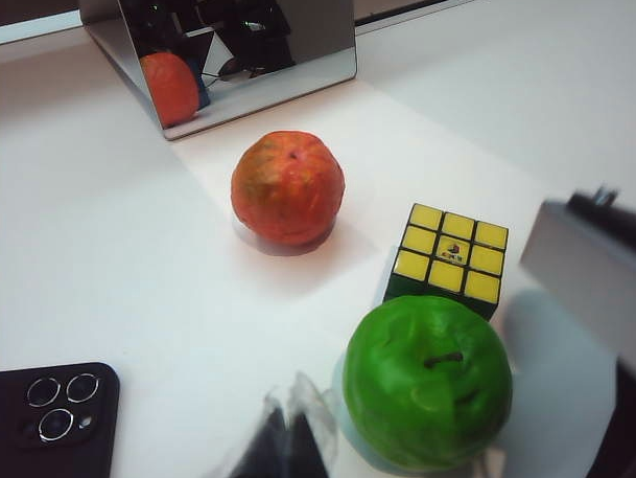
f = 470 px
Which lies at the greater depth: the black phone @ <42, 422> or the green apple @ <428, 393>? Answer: black phone
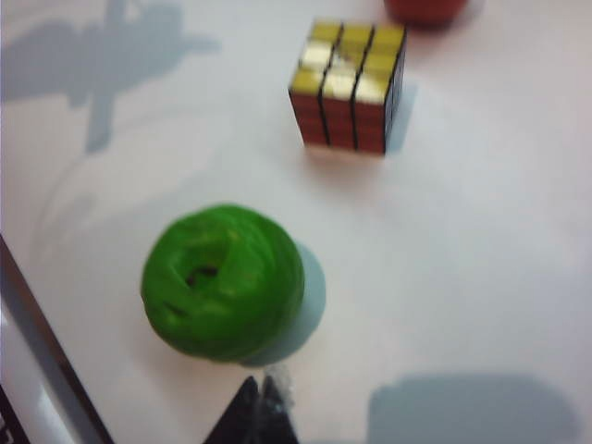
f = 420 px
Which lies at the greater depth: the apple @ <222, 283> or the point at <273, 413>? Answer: apple @ <222, 283>
